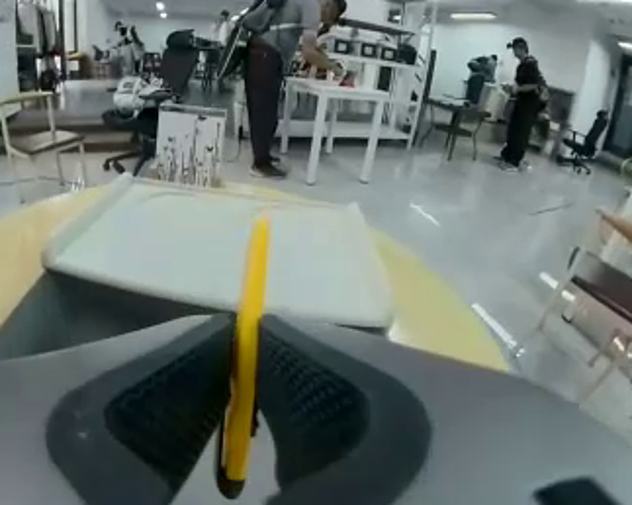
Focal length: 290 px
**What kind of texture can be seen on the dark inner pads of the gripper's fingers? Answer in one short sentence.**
The pads have a bumpy, grid-like texture.

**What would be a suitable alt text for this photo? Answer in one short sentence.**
A gripper holds a slim yellow object in front of a pale, flat-topped item on a round yellow table, with people standing in the room beyond.

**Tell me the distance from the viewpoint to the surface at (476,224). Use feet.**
The surface at (476,224) sits about 7.5 feet away.

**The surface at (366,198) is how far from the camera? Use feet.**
Roughly 7.7 feet from the viewpoint.

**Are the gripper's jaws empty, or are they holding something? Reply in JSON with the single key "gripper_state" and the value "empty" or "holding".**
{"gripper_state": "holding"}

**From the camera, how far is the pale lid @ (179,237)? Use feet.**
It's about 0.8 feet away.

